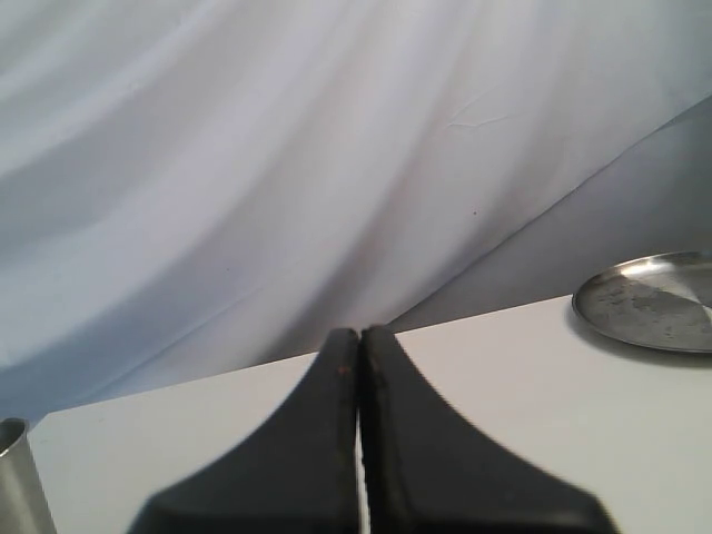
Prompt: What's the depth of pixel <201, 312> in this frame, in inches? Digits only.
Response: 27.8

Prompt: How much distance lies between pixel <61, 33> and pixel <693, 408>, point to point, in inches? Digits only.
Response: 26.2

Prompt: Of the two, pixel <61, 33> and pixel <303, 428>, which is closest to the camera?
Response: pixel <303, 428>

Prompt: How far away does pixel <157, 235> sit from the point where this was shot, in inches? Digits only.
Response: 26.1

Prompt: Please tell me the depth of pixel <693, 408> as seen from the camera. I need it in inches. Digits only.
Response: 13.2

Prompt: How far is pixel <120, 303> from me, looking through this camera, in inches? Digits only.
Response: 26.8

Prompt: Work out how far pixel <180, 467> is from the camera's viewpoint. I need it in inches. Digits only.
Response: 17.2

